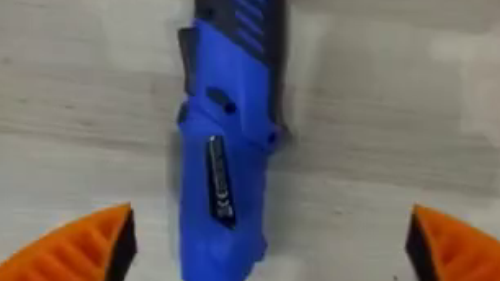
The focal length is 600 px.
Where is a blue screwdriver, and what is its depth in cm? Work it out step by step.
Pixel: (236, 38)
Edge pixels: (178, 124), (280, 126)
Size in pixels = sqrt((280 - 178)^2 + (126 - 124)^2) = 102 px
Real size ≈ 5.4 cm
Distance from the camera = focal length * real size / size in pixels = 600 * 5.4 / 102 = 31.8 cm
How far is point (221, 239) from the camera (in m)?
0.321
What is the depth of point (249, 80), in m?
0.306
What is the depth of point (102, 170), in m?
0.355
